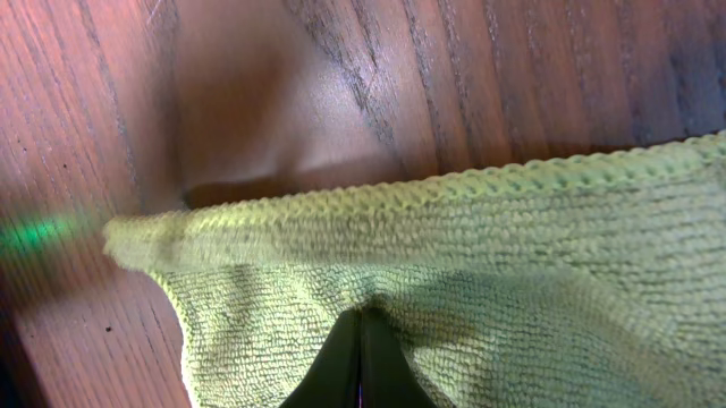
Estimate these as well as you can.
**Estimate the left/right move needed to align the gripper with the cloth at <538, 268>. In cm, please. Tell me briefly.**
Laterally, the cloth at <538, 268> lies away from the gripper tips by 3.5 centimetres right.

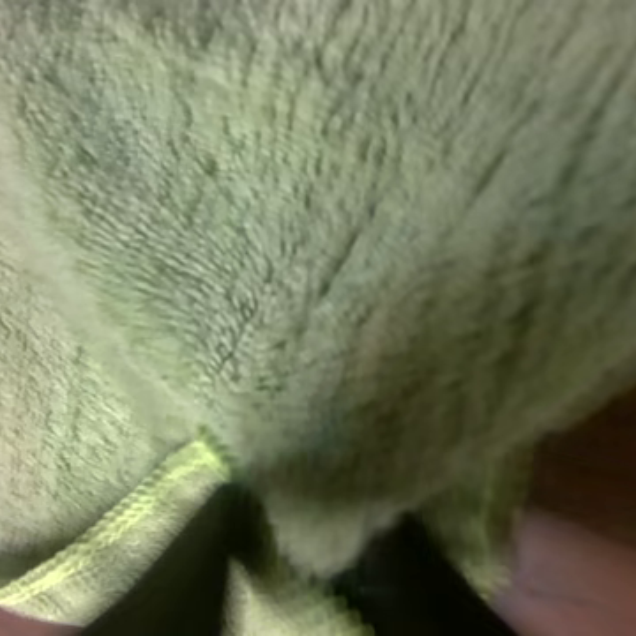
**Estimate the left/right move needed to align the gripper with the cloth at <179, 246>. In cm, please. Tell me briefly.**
Laterally, the cloth at <179, 246> lies away from the gripper tips by 2.1 centimetres left.

